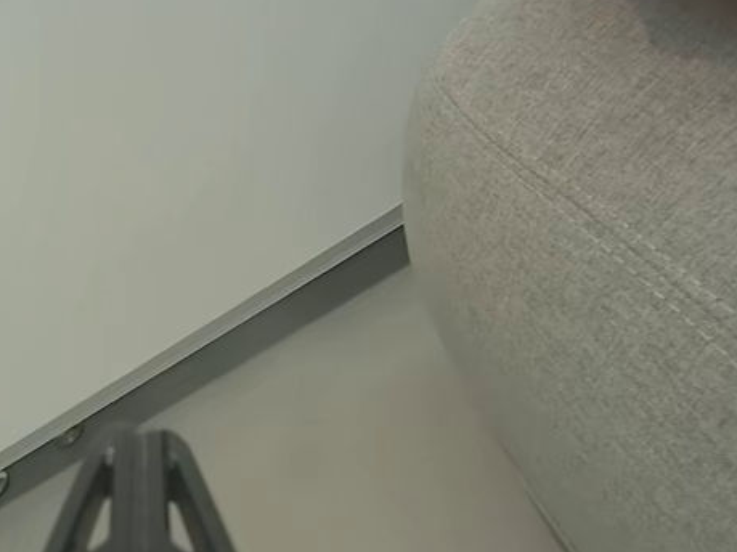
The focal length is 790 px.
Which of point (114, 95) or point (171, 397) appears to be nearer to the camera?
point (114, 95)

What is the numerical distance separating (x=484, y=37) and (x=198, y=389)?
0.508 meters

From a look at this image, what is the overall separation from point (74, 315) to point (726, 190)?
54.5cm

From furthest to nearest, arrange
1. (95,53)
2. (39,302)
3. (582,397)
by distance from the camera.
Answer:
1. (39,302)
2. (95,53)
3. (582,397)

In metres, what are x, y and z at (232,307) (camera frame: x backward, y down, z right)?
(-0.728, 0.027, -0.121)

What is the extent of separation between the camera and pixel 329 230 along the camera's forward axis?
725mm

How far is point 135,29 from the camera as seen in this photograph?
576 mm

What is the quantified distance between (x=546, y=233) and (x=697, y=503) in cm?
10.0

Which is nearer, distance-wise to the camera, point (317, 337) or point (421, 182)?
point (421, 182)

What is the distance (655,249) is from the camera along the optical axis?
0.854 ft

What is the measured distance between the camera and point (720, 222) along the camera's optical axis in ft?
0.817

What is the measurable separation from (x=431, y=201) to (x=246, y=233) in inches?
13.60

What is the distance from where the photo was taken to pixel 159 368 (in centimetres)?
73.2

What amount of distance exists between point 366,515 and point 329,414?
11.2cm

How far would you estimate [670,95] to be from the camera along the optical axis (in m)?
0.281

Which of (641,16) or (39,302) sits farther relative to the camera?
(39,302)

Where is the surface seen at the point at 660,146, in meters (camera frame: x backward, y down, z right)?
(-0.274, -0.036, 0.082)

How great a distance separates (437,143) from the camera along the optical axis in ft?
1.213

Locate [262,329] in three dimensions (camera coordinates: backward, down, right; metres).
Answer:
(-0.809, 0.053, -0.103)

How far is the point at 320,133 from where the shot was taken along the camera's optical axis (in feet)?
2.214

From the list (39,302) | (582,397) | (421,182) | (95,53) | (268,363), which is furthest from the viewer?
(268,363)

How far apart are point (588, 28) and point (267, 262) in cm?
43.3

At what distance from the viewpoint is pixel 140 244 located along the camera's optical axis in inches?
25.97
